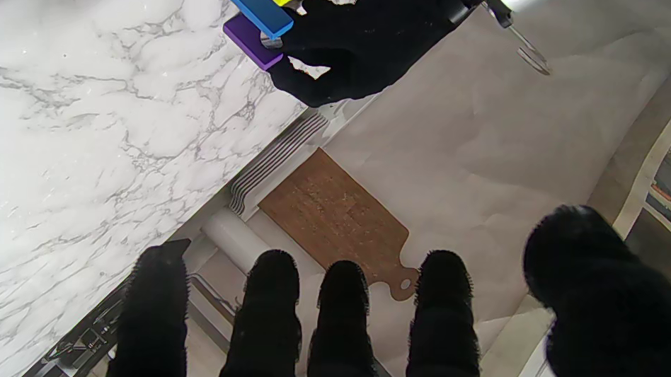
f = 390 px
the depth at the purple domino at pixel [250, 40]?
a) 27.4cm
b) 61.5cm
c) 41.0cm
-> a)
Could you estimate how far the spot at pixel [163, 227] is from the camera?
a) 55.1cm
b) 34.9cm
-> a)
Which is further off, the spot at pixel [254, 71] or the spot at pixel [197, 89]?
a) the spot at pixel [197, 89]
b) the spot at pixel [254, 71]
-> b)
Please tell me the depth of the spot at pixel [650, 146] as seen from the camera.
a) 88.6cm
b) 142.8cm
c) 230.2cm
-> a)
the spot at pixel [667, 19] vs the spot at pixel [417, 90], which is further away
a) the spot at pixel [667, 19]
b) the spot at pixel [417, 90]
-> a)
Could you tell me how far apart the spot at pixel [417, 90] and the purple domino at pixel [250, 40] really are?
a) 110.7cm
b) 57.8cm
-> b)
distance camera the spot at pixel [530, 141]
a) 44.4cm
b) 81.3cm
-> b)
